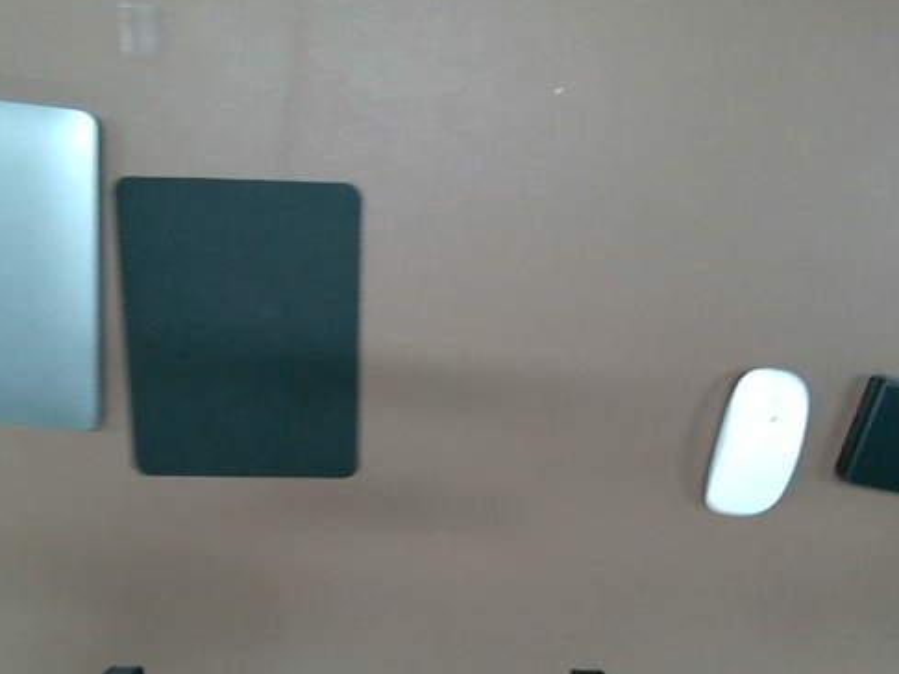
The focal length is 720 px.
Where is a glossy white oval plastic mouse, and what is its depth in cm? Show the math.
Pixel: (761, 436)
Edge pixels: (739, 514), (781, 368)
Apparent size = sqrt((781 - 739)^2 + (514 - 368)^2) = 152 px
Actual size: about 11.4 cm
Depth = focal length * actual size / apparent size = 720 * 11.4 / 152 = 54.0 cm
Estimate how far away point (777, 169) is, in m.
0.488
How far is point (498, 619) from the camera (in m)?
0.573
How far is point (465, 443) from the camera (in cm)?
53.0
